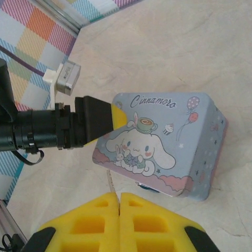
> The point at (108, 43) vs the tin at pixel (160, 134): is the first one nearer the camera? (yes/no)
no
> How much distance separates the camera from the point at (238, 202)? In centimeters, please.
Somewhere near 25.5 centimeters.
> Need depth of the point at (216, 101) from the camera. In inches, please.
Looks like 12.6 inches.
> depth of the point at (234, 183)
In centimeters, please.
Estimated at 26.5 centimeters.
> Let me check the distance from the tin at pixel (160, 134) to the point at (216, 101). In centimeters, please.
About 11.4 centimeters apart.
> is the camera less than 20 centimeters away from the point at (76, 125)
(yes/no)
no
